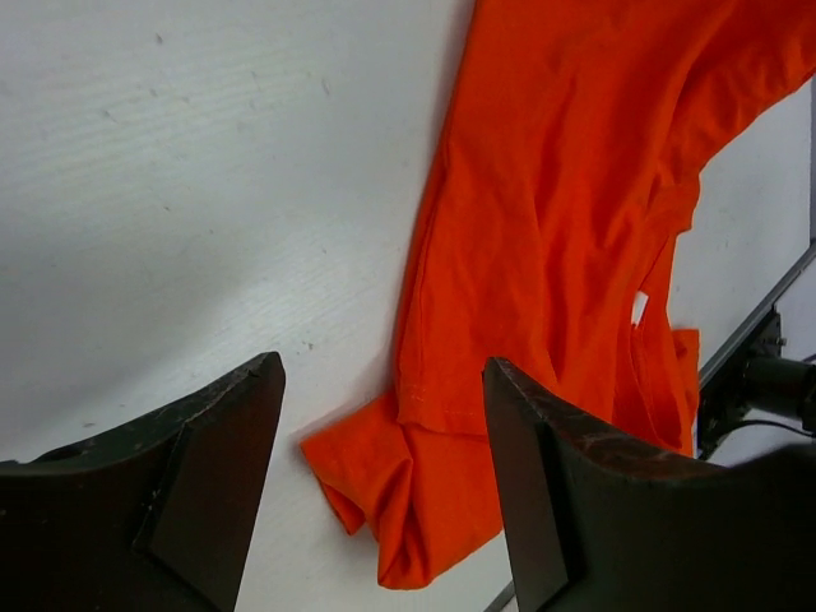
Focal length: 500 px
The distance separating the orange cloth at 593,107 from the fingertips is 26.3 cm.
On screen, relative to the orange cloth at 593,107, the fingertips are lower.
